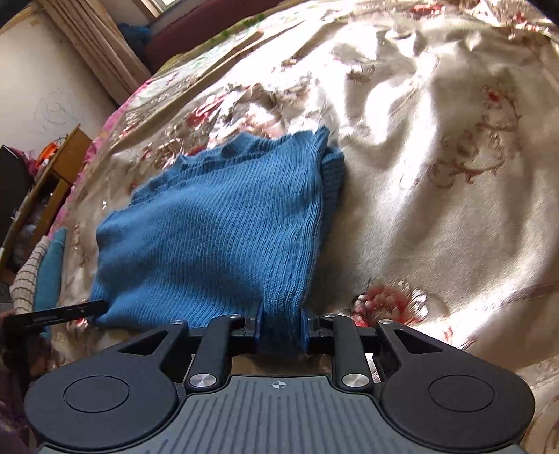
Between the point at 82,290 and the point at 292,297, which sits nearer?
the point at 292,297

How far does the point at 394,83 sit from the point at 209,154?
0.252m

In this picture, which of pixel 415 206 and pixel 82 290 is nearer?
pixel 415 206

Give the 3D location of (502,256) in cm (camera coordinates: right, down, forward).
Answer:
(15.2, 1.1, 12.9)

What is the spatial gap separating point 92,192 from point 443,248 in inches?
27.96

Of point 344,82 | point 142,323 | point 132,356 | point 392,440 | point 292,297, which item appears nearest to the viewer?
point 392,440

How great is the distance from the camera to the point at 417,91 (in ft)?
0.692

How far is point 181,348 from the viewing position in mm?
78

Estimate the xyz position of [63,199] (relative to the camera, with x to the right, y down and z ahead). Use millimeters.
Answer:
(-1264, -243, 1118)

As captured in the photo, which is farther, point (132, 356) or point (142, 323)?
point (142, 323)

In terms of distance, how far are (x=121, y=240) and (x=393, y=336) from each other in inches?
12.10

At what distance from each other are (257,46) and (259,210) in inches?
25.41

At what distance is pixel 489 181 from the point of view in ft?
0.504

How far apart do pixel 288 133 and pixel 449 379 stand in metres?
0.298

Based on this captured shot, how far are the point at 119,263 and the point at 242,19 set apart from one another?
6.528 ft

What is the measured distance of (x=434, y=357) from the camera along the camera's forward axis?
0.197 ft

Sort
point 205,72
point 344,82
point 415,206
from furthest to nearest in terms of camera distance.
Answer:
1. point 205,72
2. point 344,82
3. point 415,206

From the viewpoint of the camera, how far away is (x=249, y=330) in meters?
0.094

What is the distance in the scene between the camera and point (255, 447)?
0.120 feet

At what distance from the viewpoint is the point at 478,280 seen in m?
0.133

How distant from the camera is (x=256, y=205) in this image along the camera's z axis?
0.191 meters

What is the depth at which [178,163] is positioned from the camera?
0.348 m

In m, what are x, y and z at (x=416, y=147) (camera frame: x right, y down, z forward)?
(0.117, -0.081, 0.191)
